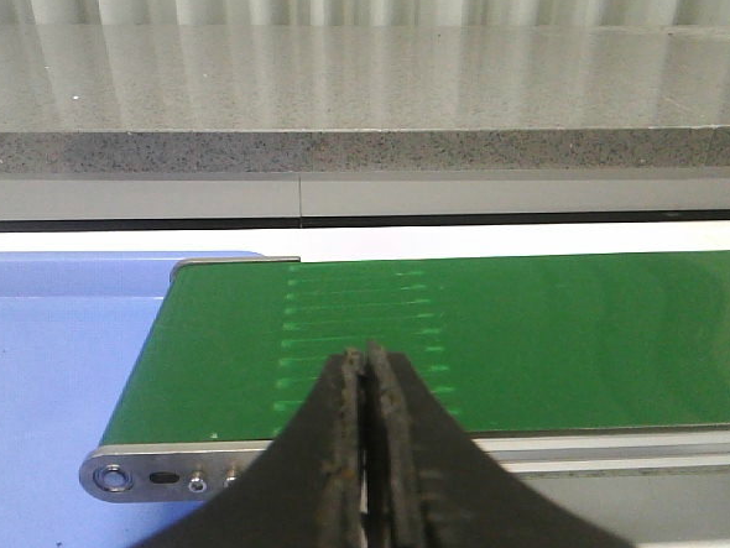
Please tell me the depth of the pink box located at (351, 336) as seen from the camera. no pink box in view
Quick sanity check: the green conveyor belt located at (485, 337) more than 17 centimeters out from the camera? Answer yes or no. yes
